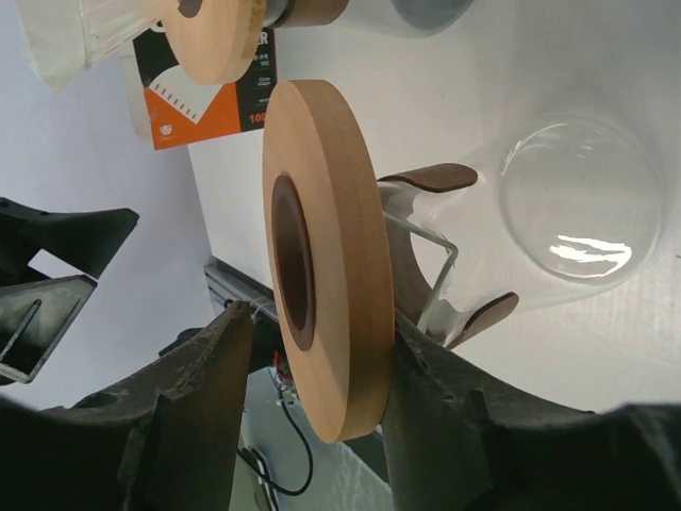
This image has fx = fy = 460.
Distance from camera to pixel <163, 61>: does it exceed 90 cm? (Y/N)
=> N
Give the range difference of pixel <256, 246> relative to pixel <363, 245>.
=> ~52 cm
Which one is more distant from the lens: pixel <528, 248> or pixel <358, 369>?
=> Pixel <528, 248>
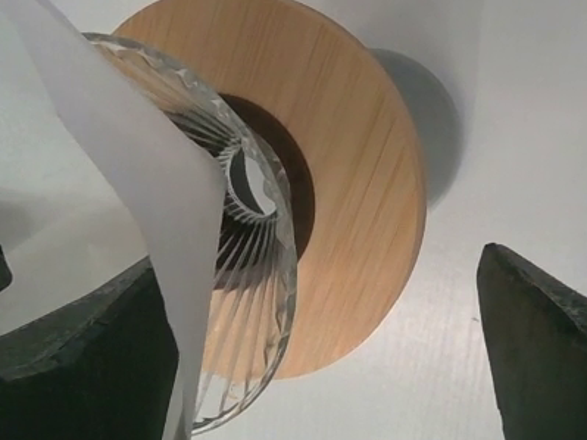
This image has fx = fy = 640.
Distance from camera to pixel <269, 27>: does it exceed 40 cm? (Y/N)
=> N
Give the range difference of pixel <247, 428> relative to pixel <183, 268>.
=> ~28 cm
Which one is more distant from the lens: pixel <191, 13> or pixel <275, 437>?
=> Pixel <275, 437>
